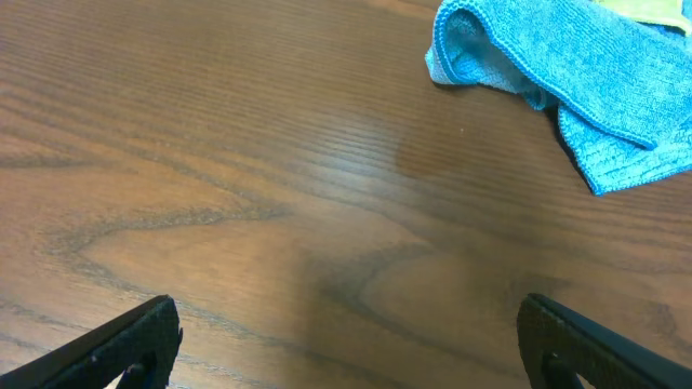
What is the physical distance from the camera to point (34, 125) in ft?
0.652

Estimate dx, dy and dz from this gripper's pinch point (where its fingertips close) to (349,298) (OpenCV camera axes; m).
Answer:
(0.004, 0.018, 0.081)

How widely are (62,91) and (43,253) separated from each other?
102 mm

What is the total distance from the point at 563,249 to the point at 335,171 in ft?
0.454

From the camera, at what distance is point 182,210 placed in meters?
0.187

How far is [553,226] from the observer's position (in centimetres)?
20.5

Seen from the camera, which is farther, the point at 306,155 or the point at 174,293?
the point at 306,155

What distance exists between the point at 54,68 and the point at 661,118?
1.241 ft

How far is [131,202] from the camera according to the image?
0.186 metres

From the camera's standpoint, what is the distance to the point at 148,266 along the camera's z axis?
0.173 meters

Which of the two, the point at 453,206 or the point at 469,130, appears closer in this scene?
the point at 453,206

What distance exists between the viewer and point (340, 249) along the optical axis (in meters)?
0.186

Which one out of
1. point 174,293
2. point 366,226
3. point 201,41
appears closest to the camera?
point 174,293

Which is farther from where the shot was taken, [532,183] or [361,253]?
[532,183]

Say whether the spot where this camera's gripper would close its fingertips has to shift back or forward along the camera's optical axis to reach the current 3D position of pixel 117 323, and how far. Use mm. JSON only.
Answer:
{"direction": "back", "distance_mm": 20}

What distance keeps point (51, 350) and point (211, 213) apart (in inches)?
3.53

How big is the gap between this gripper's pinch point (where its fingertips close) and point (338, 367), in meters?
0.082

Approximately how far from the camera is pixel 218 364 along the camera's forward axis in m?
0.158

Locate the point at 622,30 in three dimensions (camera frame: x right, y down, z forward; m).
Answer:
(0.175, -0.102, 0.218)

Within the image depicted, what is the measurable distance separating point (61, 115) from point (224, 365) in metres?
0.172

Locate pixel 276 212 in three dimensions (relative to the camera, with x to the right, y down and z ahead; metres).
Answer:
(-0.036, 0.011, 0.191)

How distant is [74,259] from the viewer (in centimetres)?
17.1

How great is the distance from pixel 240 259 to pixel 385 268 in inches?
2.95

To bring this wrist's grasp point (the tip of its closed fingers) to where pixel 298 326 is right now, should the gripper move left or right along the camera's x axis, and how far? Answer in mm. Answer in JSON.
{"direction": "left", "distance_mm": 21}

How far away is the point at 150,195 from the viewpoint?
188 millimetres

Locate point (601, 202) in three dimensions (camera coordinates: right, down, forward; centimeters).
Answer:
(16.1, 0.6, 21.6)

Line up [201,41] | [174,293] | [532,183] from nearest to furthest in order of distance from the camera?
[174,293] < [532,183] < [201,41]
